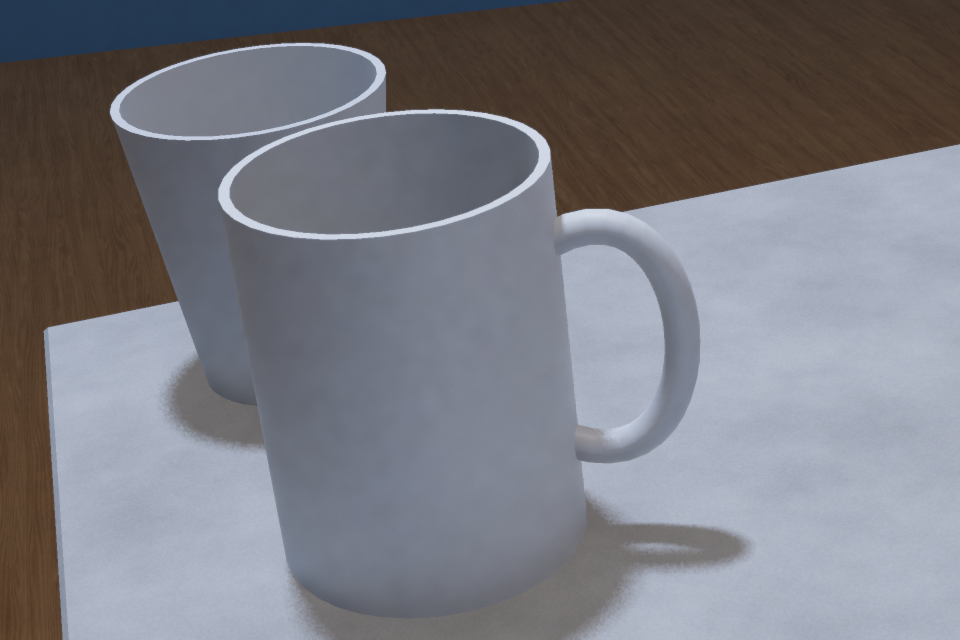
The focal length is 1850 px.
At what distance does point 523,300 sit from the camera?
1.585 feet

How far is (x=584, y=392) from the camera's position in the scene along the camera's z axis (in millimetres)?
613

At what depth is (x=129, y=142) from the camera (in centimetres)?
59.1

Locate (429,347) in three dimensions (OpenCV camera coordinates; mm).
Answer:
(-13, 7, 472)

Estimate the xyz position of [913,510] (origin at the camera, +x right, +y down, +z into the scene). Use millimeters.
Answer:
(124, 55, 529)

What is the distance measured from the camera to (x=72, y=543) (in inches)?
22.19

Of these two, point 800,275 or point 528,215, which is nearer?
point 528,215

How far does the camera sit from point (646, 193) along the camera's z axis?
2739mm

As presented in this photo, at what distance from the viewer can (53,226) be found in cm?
288.2

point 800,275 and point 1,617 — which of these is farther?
point 1,617

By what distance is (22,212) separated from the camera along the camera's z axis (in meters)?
2.950

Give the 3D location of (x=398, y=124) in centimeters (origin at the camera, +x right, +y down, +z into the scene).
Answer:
(-2.4, -5.7, 53.7)

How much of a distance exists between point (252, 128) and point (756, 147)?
2261mm

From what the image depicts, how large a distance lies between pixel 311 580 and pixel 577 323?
0.574 ft

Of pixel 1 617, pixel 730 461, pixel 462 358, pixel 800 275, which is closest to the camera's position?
pixel 462 358

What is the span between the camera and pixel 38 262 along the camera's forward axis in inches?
108.69

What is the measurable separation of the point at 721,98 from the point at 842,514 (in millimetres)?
2581

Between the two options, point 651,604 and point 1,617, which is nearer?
point 651,604

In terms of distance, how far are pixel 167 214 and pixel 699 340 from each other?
189 mm

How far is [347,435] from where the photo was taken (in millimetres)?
486

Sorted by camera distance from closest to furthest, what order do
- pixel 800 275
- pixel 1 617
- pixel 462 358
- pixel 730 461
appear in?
pixel 462 358 < pixel 730 461 < pixel 800 275 < pixel 1 617

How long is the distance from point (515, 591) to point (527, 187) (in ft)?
0.379

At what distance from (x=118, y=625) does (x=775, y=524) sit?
189 mm
